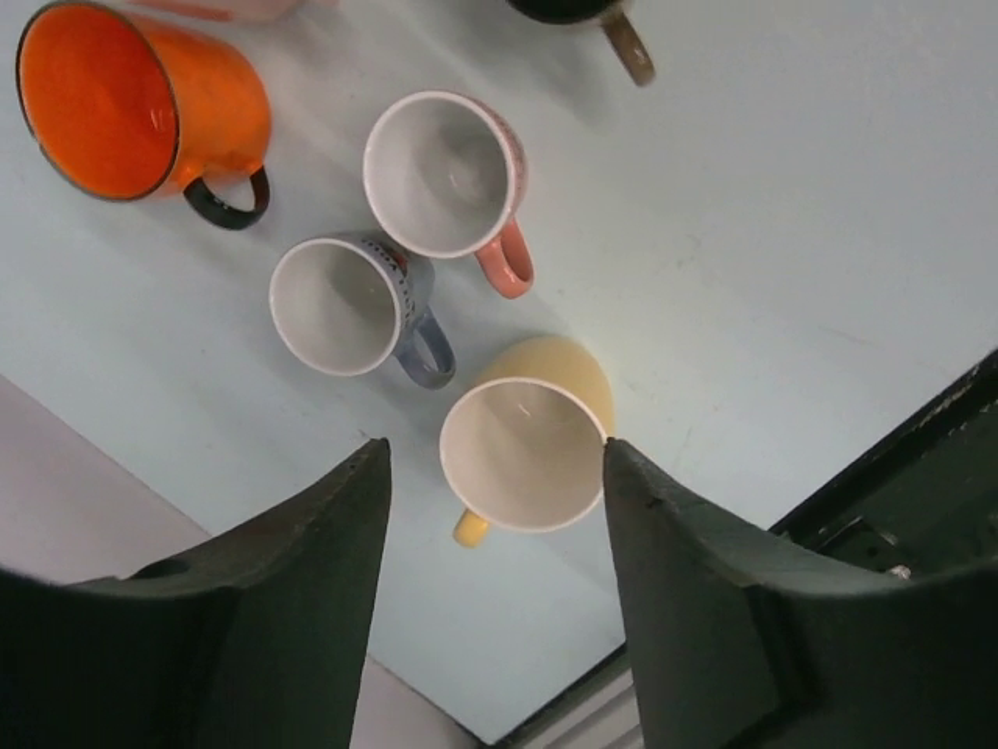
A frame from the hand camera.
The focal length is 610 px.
If the orange mug near x=141, y=105 is towed to the right on screen, is it being pulled toward the pink handle near x=504, y=258?
yes
If you index the photo as a matrix with rows counted from the top, does the pink handle near x=504, y=258 sit in a later row than the orange mug near x=141, y=105?
yes
Does moving the orange mug near x=141, y=105 a short way to the right in the image take it farther from the pink handle near x=504, y=258?
no
Scanning this photo from bottom to top, which do you reach first, the orange mug near x=141, y=105 or the pink handle near x=504, y=258?
the pink handle
